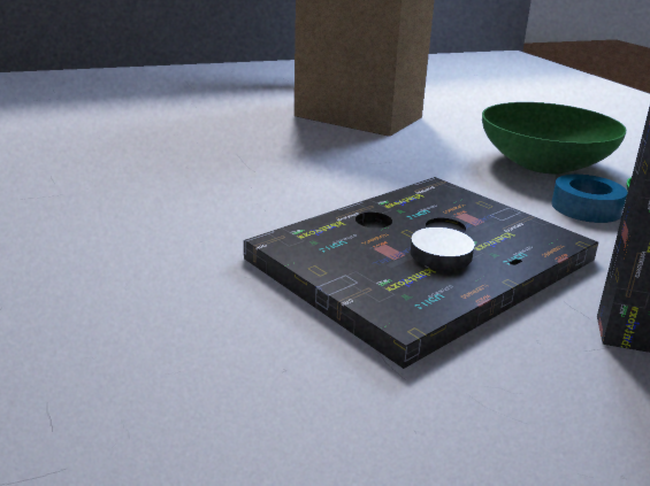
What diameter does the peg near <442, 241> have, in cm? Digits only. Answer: 3.9
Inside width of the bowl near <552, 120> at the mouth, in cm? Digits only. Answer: 12.1
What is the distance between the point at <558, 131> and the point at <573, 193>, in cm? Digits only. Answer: 16.1
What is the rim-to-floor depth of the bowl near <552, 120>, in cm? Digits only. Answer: 3.8
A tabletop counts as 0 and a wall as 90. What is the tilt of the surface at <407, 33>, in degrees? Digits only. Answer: 90
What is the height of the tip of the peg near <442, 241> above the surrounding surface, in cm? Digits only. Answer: 0.9
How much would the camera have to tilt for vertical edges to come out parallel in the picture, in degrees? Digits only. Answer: 28
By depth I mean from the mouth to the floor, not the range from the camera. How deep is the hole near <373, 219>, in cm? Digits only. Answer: 0.7
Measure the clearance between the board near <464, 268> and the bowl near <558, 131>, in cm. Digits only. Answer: 7.7
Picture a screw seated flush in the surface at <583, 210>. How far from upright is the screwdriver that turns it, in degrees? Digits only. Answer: 90
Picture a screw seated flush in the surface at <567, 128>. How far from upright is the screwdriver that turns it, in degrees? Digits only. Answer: 51
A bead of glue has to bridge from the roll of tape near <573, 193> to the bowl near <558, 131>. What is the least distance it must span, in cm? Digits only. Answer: 1.6
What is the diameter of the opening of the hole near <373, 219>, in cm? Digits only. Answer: 2.6
